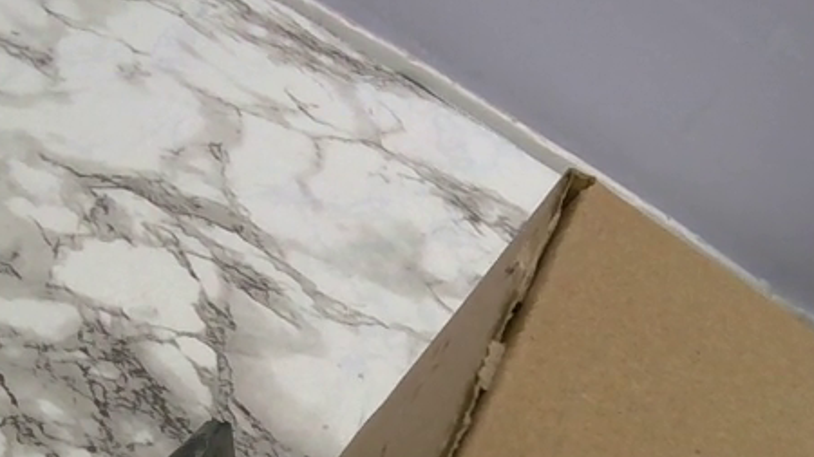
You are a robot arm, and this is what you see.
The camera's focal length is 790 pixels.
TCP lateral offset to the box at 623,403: 3.8 cm to the right.
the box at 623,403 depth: 8.7 cm.
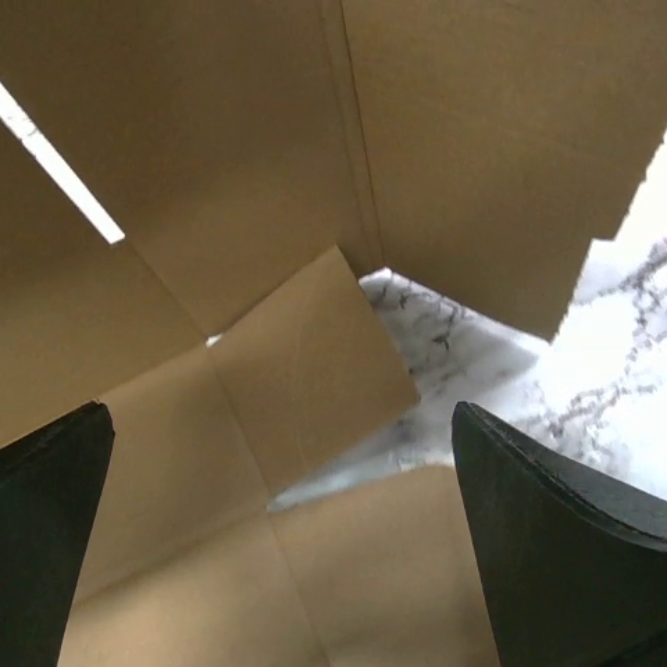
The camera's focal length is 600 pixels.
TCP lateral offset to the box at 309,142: 0.8 cm to the right.
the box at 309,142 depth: 14.6 cm.
